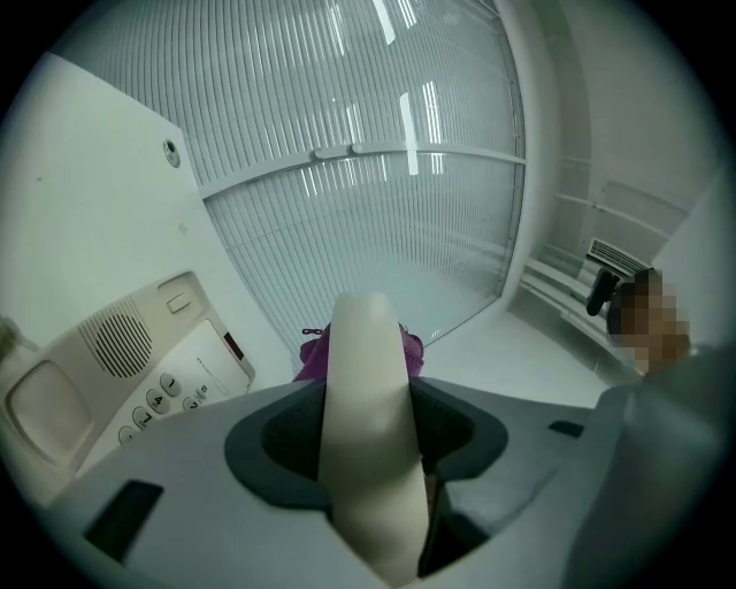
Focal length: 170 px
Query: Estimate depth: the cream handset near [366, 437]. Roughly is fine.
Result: around 7 centimetres
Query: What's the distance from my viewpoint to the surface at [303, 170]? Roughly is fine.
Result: around 42 centimetres
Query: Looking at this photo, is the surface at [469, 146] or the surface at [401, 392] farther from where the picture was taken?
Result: the surface at [469, 146]
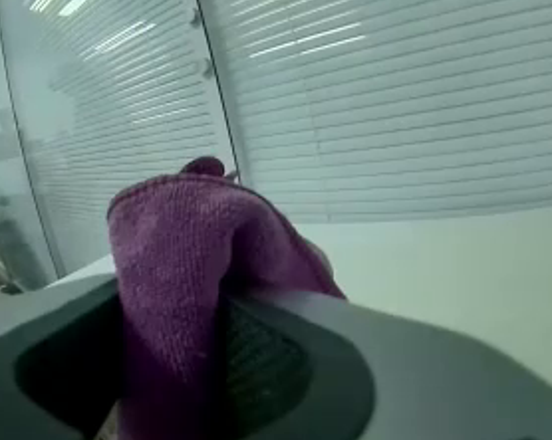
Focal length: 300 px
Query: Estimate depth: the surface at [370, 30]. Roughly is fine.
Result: around 43 centimetres
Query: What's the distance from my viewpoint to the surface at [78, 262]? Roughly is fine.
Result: around 113 centimetres
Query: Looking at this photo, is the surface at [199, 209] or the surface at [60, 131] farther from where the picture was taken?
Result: the surface at [60, 131]
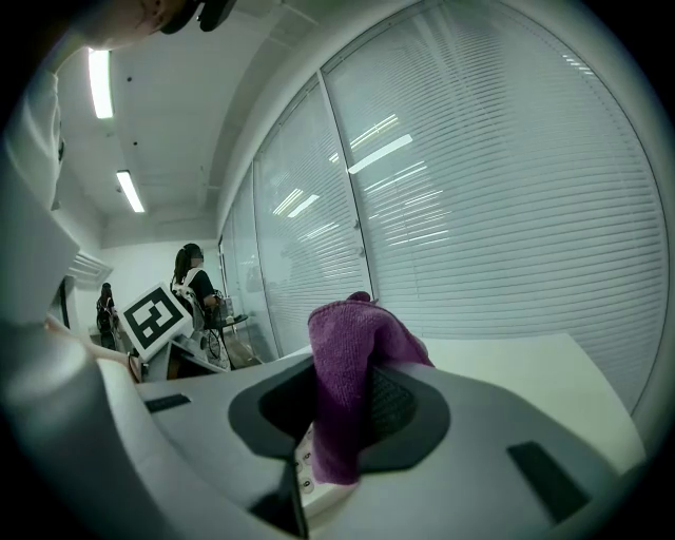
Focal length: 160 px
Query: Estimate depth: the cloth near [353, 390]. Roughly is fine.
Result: around 7 centimetres
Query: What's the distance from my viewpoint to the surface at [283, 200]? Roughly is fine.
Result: around 101 centimetres
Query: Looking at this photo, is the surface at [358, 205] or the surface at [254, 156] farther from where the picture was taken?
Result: the surface at [254, 156]
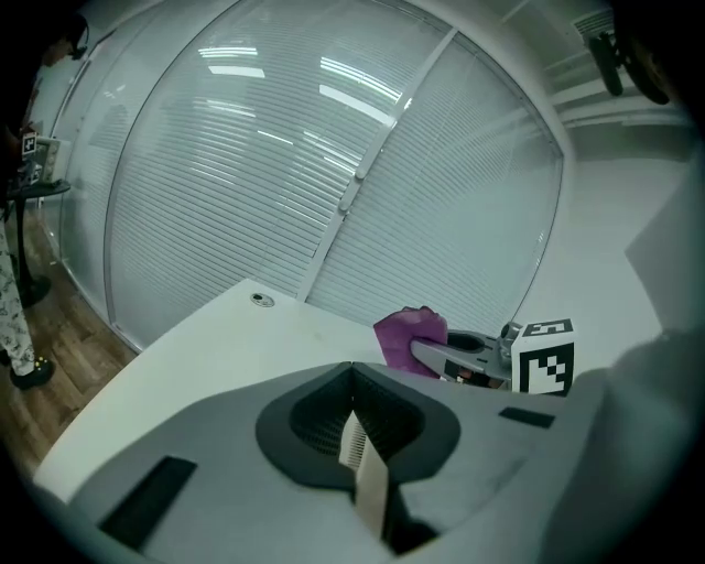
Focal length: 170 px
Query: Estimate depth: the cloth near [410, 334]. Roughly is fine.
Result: around 22 centimetres
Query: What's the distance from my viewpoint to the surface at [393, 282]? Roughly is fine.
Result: around 59 centimetres
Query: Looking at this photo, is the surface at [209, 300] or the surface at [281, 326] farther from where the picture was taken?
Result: the surface at [209, 300]
